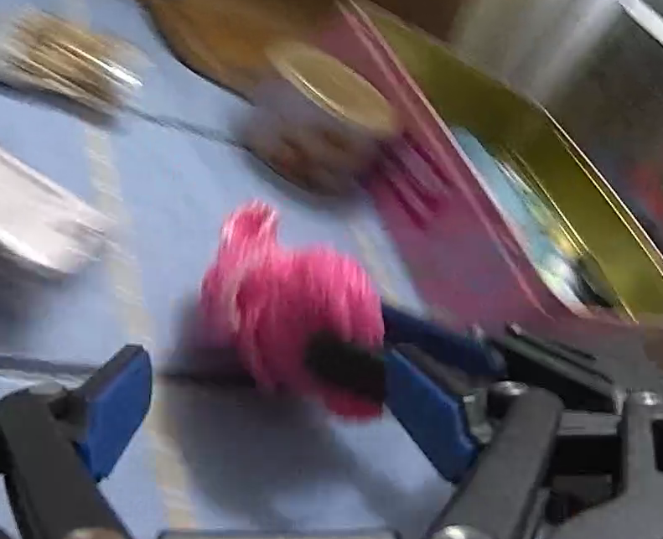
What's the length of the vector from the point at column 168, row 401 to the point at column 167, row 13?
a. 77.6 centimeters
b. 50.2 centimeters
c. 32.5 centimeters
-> c
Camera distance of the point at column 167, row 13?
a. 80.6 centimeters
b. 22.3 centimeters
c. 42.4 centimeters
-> c
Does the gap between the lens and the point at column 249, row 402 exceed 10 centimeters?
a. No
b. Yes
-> b
